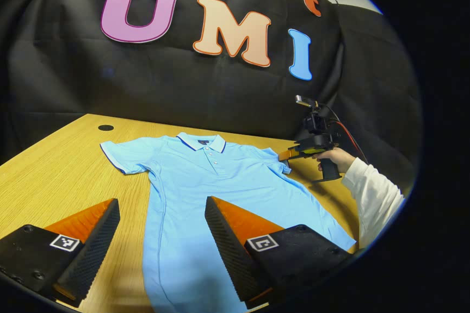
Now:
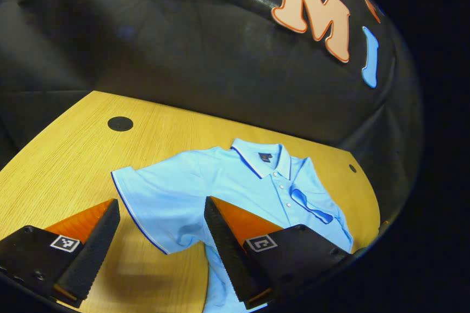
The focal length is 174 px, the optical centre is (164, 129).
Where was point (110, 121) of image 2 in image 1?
[97, 127]
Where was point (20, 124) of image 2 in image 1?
[32, 137]
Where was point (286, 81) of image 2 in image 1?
[216, 92]
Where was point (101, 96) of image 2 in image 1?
[93, 116]
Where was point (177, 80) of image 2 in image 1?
[140, 101]
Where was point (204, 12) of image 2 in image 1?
[152, 57]
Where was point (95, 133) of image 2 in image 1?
[91, 131]
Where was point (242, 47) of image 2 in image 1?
[179, 75]
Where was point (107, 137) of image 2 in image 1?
[98, 133]
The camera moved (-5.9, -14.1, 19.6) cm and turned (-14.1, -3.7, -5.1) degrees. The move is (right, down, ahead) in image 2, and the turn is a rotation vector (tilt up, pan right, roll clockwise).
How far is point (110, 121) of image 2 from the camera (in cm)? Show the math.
Match in image 1: (97, 127)
Lens distortion: small
Corrected for the turn = (97, 127) rotated by (14.1, 3.7, 5.1) degrees = (110, 78)
Parallax in y = 78 − 121 = -43 px
Pixels from centre = 78 − 129 = -51 px
Depth = (focal length × move down − pixels from centre × move ahead) ÷ parallax = (174 × (-14.1) − (-51) × 19.6) ÷ (-43) = (-2453.4 − (-999.6)) ÷ (-43) = -1453.8 ÷ (-43) = 33.8 cm
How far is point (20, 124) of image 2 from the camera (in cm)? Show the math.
Match in image 1: (32, 137)
Lens distortion: too large to triangulate
Depth ≈ 42.9 cm
